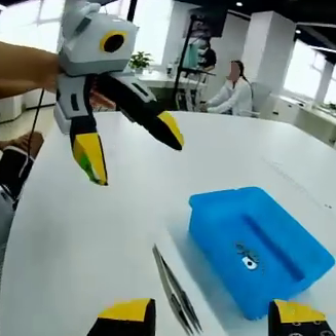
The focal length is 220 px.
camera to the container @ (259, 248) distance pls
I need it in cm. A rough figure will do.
26 cm.
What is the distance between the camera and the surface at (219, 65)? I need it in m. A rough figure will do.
4.30 m.
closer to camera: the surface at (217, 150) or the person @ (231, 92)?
The surface at (217, 150).
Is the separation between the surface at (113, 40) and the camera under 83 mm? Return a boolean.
False
